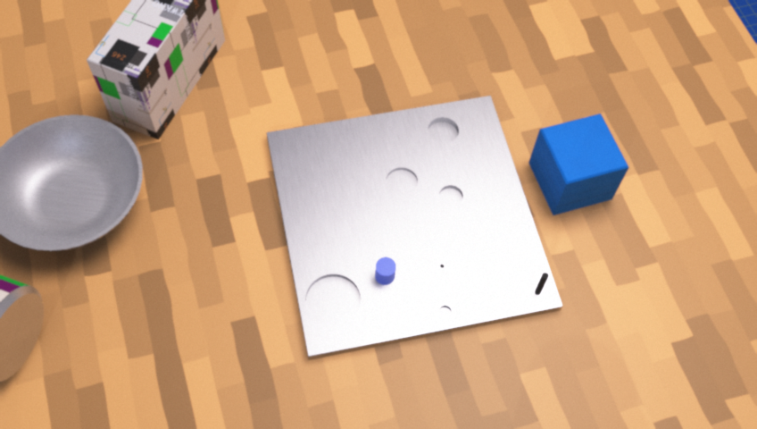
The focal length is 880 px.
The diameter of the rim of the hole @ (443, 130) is 2.7 cm.
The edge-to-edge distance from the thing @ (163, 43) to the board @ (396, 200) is 8.2 cm.
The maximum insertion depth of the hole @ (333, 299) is 0.5 cm.
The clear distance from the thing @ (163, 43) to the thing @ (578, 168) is 29.6 cm.
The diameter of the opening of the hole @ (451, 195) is 2.0 cm.
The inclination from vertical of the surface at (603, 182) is 0°.
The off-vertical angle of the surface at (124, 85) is 0°.
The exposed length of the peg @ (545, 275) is 3.1 cm.
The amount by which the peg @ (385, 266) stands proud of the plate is 1.7 cm.
